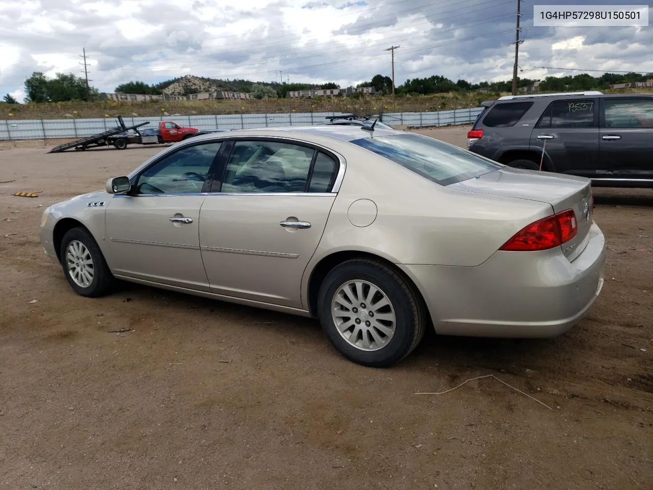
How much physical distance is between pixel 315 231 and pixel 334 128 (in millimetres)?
1068

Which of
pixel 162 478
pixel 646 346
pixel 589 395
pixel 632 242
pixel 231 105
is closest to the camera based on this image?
pixel 162 478

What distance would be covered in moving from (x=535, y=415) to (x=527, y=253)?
87cm

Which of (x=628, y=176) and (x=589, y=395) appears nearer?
(x=589, y=395)

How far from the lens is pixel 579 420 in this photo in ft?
9.21

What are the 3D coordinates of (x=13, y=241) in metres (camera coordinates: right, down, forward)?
(-4.47, -0.05, 7.62)

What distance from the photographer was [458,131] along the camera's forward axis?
33.8m

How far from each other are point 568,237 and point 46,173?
17.8 metres

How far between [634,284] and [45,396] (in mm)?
4799

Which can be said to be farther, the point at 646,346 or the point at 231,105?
the point at 231,105

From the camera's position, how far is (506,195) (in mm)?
3152

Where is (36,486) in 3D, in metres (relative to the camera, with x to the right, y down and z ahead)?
(-1.35, 1.13, 2.50)

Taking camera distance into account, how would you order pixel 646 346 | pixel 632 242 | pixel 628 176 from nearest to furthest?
pixel 646 346 → pixel 632 242 → pixel 628 176

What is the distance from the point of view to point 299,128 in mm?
4035

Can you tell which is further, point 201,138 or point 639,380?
point 201,138

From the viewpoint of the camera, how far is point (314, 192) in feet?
11.9

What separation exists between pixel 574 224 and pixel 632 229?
182 inches

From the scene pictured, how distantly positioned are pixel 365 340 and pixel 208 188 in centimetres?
172

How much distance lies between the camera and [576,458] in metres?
2.51

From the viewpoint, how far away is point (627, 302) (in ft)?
14.4

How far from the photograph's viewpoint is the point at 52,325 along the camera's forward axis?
448 cm

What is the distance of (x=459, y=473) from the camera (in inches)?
97.0

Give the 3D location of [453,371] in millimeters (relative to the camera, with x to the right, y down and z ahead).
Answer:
(814, 811, 3430)
